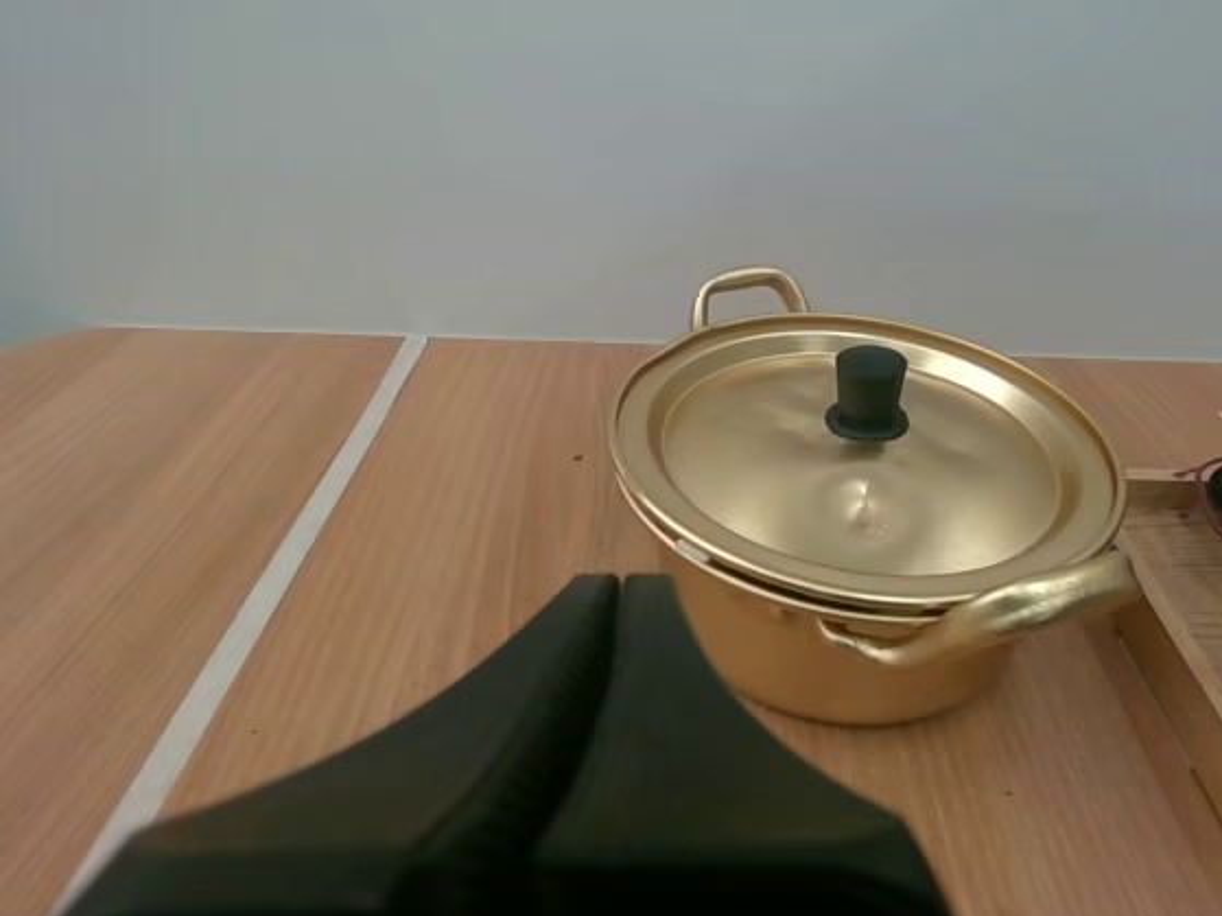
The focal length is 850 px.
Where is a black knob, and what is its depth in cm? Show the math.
Pixel: (868, 394)
Opposite edges: (864, 440), (874, 346)
Size in pixels = √((874 - 864)² + (440 - 346)²) = 95 px
True size ≈ 3.1 cm
Depth = focal length × true size / size in pixels = 850 × 3.1 / 95 = 27.7 cm
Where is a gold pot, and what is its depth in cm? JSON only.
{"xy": [875, 534], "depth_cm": 24.7}
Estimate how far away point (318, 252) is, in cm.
46.9
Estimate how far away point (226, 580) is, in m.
0.320
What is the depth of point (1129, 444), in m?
0.429
